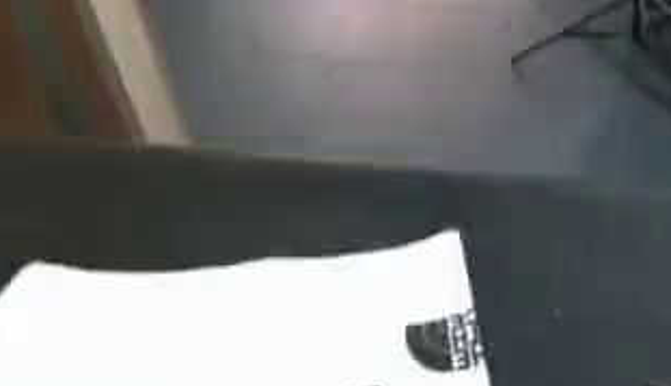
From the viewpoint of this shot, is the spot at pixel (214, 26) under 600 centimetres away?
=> yes
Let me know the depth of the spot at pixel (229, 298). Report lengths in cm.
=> 28.2 centimetres
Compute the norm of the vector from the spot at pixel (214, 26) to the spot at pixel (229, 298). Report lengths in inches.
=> 99.6 inches
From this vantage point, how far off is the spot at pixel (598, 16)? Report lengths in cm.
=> 241.6 centimetres
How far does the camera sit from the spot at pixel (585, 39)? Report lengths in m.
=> 2.288 metres
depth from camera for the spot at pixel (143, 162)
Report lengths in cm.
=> 37.5 centimetres
